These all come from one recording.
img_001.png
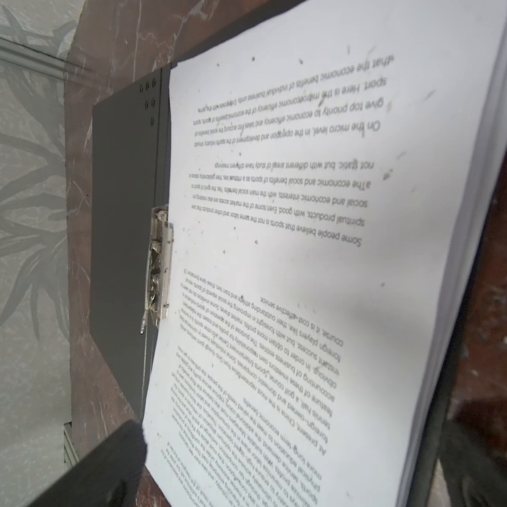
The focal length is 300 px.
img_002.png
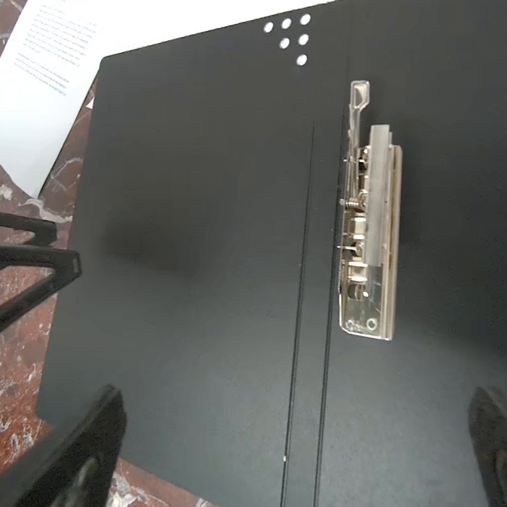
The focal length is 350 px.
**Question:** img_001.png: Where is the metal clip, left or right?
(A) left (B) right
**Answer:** A

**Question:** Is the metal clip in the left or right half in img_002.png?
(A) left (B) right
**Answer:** B

